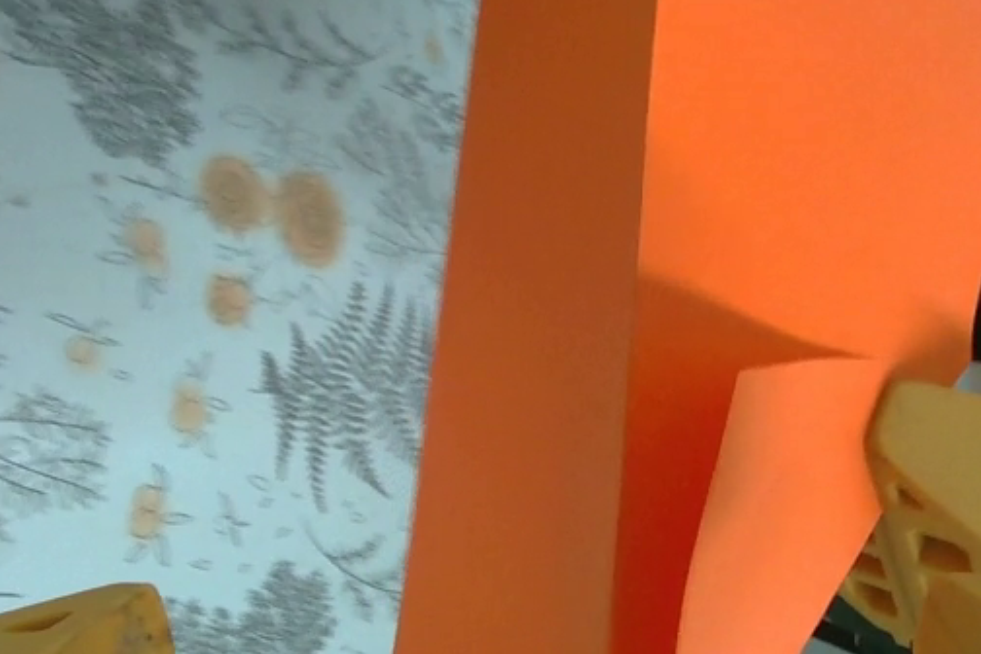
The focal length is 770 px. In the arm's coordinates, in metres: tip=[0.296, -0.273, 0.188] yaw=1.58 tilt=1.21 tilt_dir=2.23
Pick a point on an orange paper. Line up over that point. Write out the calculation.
Orange paper: pixel (728, 156)
Spot straight below the gripper: left of the picture
Gap right in the picture ≈ 0.024 m
Gap up in the picture ≈ 0.064 m
Picture right, in the arm's axes = (cos(yaw), sin(yaw)) = (cos(1.58), sin(1.58)) = (-0.009, 1.000)
Picture up, in the arm's axes = (-sin(yaw), cos(yaw)) = (-1.000, -0.009)
Move = gap right × picture right + gap up × picture up = 0.024 × (-0.009, 1.000) + 0.064 × (-1.000, -0.009) = (-0.064, 0.023) m
New position = tip + move = (0.296, -0.273) + (-0.064, 0.023) = (0.232, -0.250) m
Length of the move = √((-0.064)² + 0.023²) = 0.068 m
Lined up before moving (within 0.02 m)? 0.068 ≥ 0.02, so no
